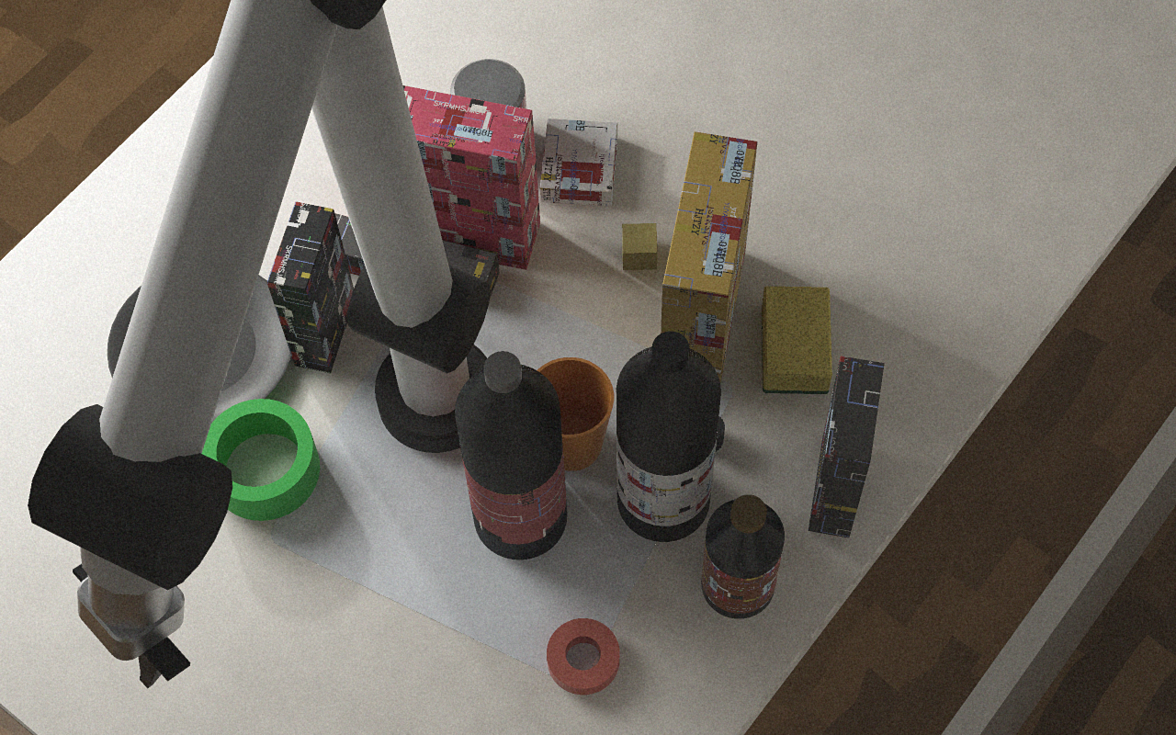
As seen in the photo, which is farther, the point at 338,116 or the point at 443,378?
the point at 443,378

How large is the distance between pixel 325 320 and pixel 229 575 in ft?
0.836

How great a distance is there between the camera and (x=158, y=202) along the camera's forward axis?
2.009 m

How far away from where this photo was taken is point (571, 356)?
6.303 feet

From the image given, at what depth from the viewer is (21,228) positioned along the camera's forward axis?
3.013m

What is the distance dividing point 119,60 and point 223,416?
1472mm

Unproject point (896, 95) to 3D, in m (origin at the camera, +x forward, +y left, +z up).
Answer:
(2.053, -0.322, 0.285)

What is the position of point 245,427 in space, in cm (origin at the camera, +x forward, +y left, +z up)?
(186.6, 32.5, -5.7)

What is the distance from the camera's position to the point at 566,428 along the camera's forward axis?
1882 mm

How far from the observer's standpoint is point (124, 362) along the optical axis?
1228mm

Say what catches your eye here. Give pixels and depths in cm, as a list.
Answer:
- bottle (513,457): 161.8 cm

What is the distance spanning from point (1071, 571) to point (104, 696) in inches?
35.40

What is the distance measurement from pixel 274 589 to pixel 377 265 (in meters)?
0.389

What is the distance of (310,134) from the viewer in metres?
2.043

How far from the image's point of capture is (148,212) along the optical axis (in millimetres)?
2003

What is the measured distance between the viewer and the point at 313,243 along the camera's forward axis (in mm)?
1787

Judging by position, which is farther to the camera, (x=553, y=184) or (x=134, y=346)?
(x=553, y=184)

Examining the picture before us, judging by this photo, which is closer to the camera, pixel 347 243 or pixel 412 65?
pixel 347 243
